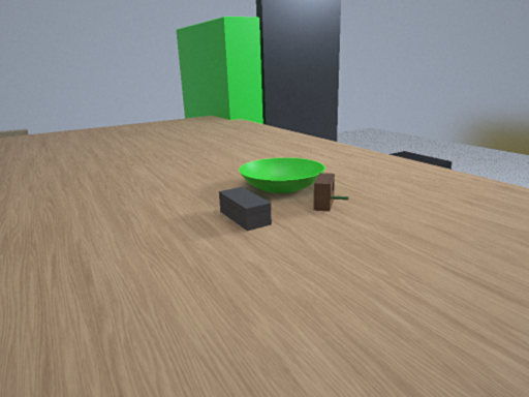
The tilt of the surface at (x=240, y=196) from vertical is 89 degrees.
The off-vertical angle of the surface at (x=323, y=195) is 0 degrees.
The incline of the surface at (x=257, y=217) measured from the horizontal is 90 degrees.
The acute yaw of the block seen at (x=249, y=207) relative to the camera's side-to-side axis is 60 degrees.
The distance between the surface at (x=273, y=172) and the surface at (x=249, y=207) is 276 mm.
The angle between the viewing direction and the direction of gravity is 71 degrees.
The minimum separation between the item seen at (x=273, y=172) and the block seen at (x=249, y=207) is 44 mm.
